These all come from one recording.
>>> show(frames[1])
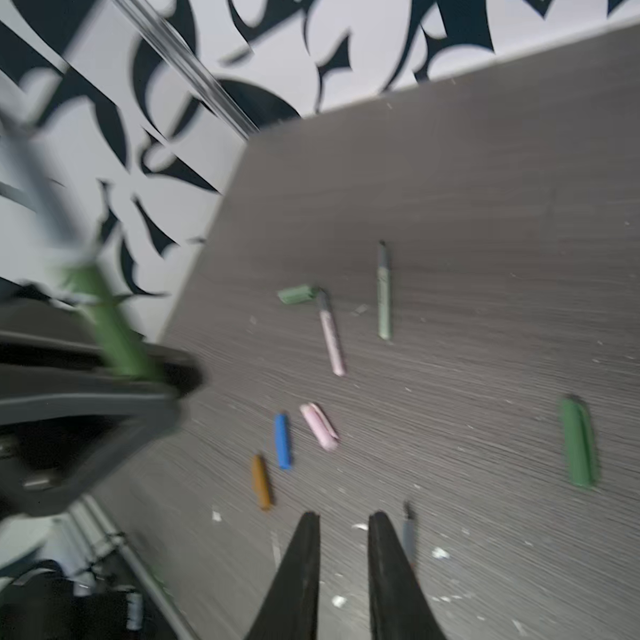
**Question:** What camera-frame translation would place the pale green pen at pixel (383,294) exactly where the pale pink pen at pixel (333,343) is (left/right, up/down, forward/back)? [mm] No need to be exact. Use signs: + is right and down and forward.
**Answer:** -58, 53, 17

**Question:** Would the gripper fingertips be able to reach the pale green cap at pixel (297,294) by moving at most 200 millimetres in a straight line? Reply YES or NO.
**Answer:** NO

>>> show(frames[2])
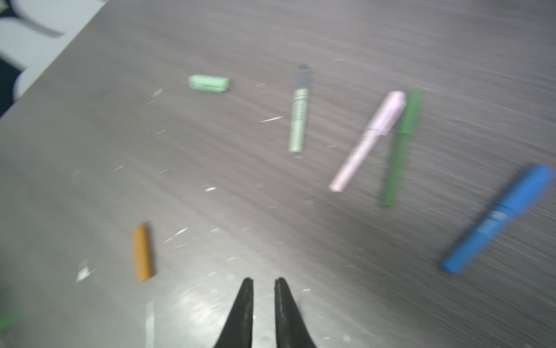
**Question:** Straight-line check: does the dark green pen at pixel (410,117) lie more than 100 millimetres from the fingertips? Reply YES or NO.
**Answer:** YES

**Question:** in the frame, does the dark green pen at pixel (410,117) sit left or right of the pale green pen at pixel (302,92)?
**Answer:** right

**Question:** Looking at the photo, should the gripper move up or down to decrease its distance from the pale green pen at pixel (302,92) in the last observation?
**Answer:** up

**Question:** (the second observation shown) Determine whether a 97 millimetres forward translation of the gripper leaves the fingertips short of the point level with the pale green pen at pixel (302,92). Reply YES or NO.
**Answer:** YES

